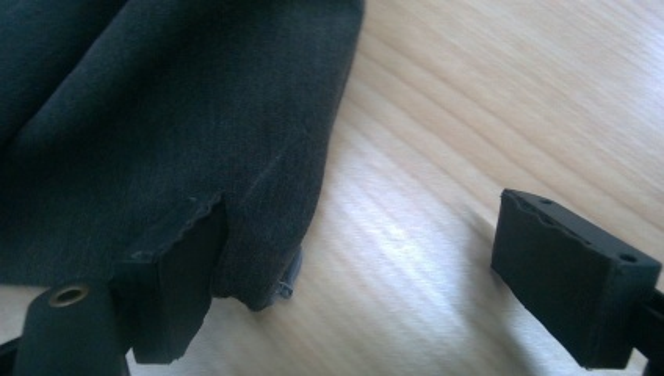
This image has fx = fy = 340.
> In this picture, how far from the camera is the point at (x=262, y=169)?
about 9.9 centimeters
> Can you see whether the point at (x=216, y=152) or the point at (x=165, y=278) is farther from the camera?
the point at (x=216, y=152)
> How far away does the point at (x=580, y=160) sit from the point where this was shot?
about 11.3 centimeters
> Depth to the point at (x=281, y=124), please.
about 10.4 centimeters
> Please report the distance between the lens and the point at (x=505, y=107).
about 12.3 centimeters
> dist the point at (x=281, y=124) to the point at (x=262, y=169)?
about 1.6 centimeters
